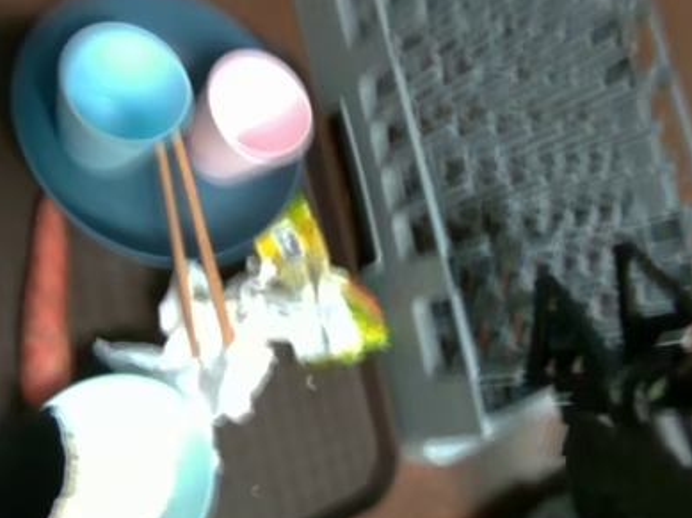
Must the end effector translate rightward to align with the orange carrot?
no
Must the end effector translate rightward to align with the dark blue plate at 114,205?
no
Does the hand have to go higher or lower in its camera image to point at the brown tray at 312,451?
down
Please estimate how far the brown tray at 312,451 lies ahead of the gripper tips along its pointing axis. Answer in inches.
10.2 inches
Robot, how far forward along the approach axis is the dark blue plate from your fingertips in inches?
12.0 inches
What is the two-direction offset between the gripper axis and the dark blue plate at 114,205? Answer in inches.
5.5 inches to the left, 3.5 inches down
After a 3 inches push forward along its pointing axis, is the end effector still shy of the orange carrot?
yes
